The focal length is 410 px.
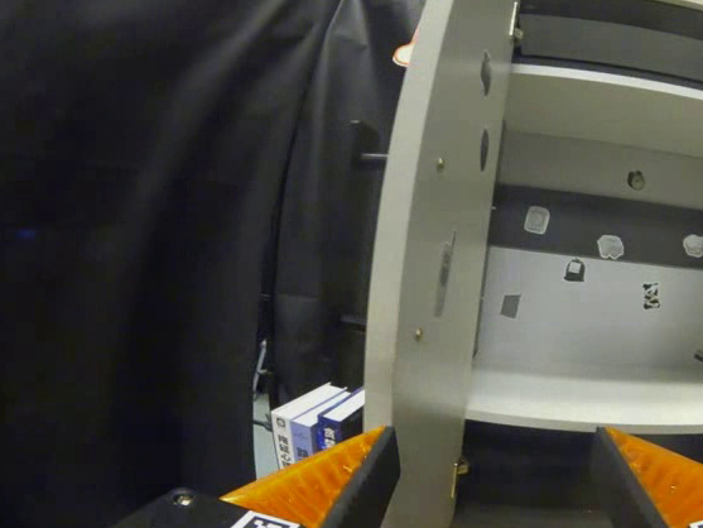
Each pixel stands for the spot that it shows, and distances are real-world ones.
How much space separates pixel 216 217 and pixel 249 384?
356 millimetres

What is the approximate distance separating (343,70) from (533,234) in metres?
0.533

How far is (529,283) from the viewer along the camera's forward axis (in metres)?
0.618

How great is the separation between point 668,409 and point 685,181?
0.440m

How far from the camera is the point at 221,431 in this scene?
0.731 m

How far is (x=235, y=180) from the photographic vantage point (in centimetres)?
70.4

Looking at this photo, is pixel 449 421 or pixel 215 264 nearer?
pixel 449 421

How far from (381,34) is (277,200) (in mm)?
437

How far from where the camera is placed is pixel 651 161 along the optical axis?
514 millimetres

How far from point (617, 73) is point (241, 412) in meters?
1.020

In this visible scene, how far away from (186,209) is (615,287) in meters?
0.728

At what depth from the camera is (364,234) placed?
0.763 m

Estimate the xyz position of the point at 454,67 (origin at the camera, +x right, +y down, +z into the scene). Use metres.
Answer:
(0.047, -0.119, 0.188)

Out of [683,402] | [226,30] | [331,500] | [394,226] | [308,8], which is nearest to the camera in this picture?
[331,500]

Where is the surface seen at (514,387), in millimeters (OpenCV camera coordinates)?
(202, 186, 472)

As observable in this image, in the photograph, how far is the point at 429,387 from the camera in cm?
22.4

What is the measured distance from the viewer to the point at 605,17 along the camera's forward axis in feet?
1.276

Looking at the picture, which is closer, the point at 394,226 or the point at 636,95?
the point at 394,226

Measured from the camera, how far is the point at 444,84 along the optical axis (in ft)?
0.584

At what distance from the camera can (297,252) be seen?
0.783 meters

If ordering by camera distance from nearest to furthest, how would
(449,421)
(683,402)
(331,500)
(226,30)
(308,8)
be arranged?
(331,500) < (449,421) < (683,402) < (226,30) < (308,8)

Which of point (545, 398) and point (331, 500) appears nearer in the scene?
point (331, 500)

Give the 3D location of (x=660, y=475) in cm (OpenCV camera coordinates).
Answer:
(8.4, 7.5, 7.8)
